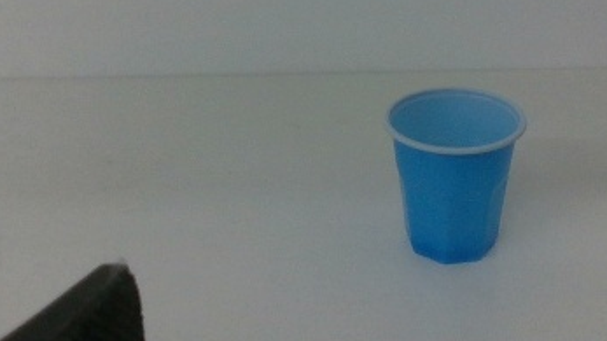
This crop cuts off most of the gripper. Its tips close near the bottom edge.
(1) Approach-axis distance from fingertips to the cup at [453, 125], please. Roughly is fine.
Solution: 31 cm
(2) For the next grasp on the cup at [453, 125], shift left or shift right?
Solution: right
